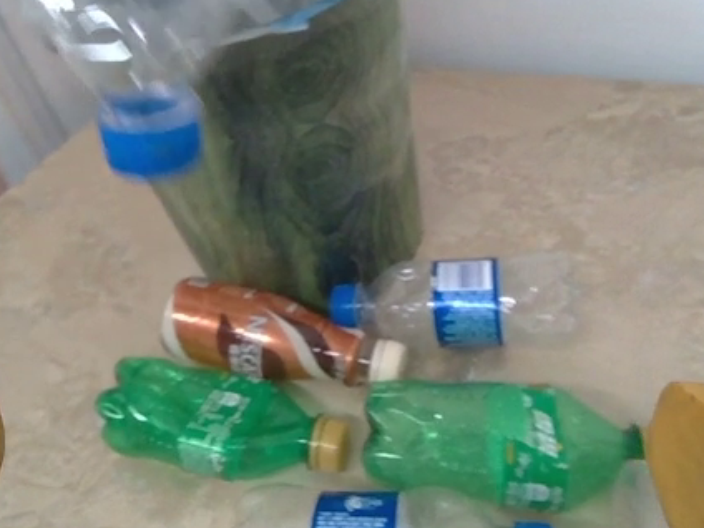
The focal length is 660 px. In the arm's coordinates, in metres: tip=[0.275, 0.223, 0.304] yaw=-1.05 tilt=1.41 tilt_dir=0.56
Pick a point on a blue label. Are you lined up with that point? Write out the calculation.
Blue label: at (354, 525)
Going straight down, the gripper lands: below the image
Offset right in the image ≈ -0.040 m
Offset up in the image ≈ 0.095 m
Image right, in the arm's axes = (cos(yaw), sin(yaw)) = (cos(-1.05), sin(-1.05)) = (0.498, -0.867)
Image up, in the arm's axes = (-sin(yaw), cos(yaw)) = (0.867, 0.498)
Move = offset right × image right + offset up × image up = -0.040 × (0.498, -0.867) + 0.095 × (0.867, 0.498) = (0.062, 0.082) m
Goal = tip + move = (0.275, 0.223) + (0.062, 0.082) = (0.337, 0.305) m
Distance to move = √(0.062² + 0.082²) = 0.103 m
Lined up (within 0.02 m)? 0.103 ≥ 0.02, so no
